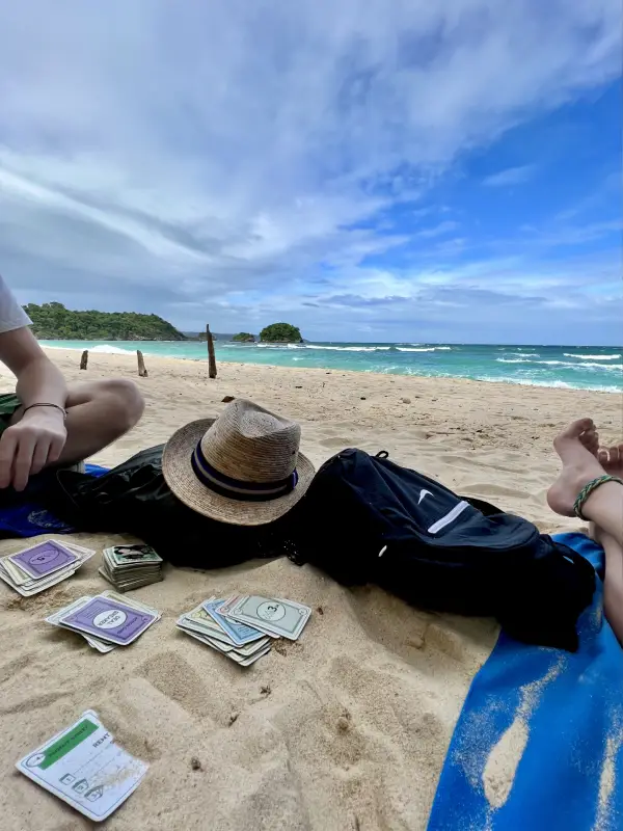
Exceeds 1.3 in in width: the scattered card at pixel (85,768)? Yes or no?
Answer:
yes
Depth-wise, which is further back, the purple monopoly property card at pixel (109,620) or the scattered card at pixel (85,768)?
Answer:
purple monopoly property card
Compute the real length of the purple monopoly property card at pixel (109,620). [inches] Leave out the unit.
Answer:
3.1
